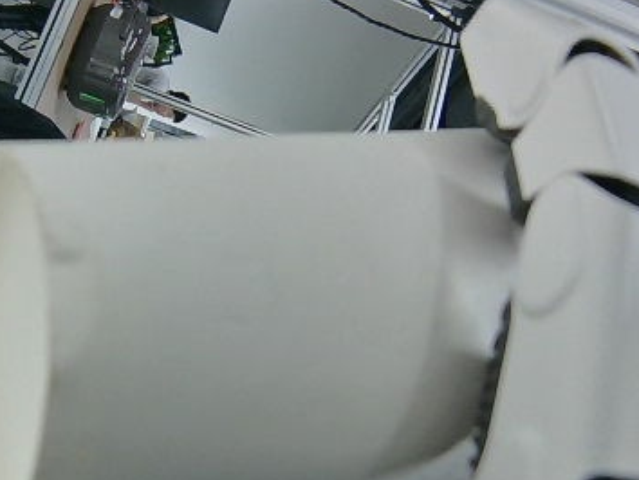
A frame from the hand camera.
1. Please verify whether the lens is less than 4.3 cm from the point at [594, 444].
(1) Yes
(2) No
(2) No
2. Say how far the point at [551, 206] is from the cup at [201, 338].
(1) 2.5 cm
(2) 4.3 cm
(2) 4.3 cm
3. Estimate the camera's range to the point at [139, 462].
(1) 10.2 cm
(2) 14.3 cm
(1) 10.2 cm
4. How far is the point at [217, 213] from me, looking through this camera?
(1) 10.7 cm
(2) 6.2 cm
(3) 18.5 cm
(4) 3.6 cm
(1) 10.7 cm
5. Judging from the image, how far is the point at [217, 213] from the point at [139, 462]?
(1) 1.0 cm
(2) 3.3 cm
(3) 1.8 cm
(2) 3.3 cm
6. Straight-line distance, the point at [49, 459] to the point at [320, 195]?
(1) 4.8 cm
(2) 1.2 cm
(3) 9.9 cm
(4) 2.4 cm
(1) 4.8 cm
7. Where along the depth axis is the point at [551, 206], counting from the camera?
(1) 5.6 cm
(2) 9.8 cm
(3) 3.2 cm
(2) 9.8 cm
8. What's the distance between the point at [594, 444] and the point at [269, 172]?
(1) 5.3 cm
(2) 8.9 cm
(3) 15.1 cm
(1) 5.3 cm
